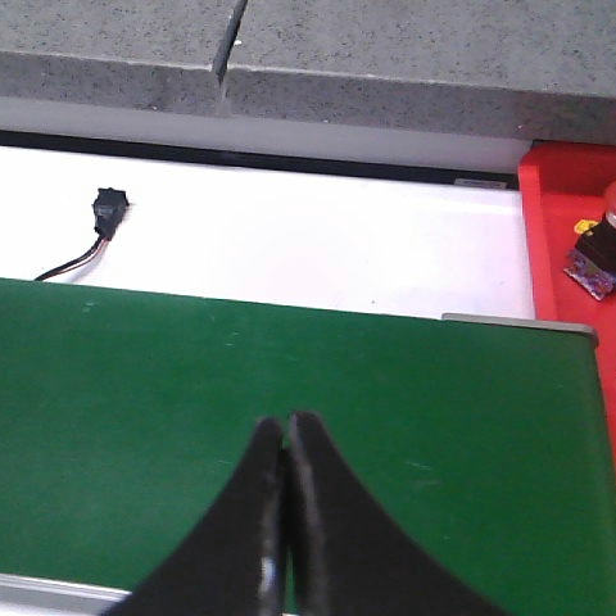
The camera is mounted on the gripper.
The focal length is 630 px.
Which side should I shove the red tray at (564, 176) from, right or left, so it slides out of the frame across the closer side edge?
left
If the photo were flipped vertically, which side would the red tray at (564, 176) be on, left or right?
right
